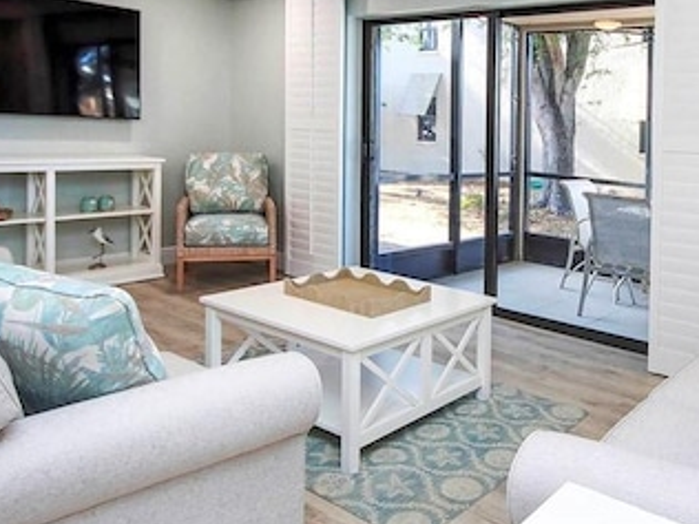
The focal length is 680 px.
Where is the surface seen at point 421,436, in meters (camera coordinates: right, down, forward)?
(0.29, 0.67, 2.70)

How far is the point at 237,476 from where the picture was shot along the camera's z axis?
62.7 inches

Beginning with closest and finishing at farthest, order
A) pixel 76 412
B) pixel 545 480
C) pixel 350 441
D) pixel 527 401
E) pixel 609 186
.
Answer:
pixel 545 480 → pixel 76 412 → pixel 350 441 → pixel 527 401 → pixel 609 186

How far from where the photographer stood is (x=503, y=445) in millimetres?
2604

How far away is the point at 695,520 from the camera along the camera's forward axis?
1015mm

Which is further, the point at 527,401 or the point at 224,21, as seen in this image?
the point at 224,21

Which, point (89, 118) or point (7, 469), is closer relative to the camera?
point (7, 469)

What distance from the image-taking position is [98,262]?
17.8 feet

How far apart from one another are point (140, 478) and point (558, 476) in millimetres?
778

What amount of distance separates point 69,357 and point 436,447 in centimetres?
152

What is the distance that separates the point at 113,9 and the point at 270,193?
5.77ft

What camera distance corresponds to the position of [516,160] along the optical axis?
5.20m

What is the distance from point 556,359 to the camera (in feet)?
11.6

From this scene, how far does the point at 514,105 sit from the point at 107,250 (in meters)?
3.29

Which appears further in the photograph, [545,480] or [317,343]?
[317,343]

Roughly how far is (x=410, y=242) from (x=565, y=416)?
2516 millimetres

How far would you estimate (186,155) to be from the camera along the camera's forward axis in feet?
19.4

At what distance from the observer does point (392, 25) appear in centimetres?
476

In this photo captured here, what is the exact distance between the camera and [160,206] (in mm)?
5469

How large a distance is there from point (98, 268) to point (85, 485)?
4250 millimetres

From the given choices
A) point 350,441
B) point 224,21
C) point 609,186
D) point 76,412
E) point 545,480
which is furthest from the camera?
point 224,21

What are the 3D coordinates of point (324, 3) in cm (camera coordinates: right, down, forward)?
(-17, -188, 487)

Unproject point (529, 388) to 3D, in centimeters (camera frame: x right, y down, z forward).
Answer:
(84, 58, 313)
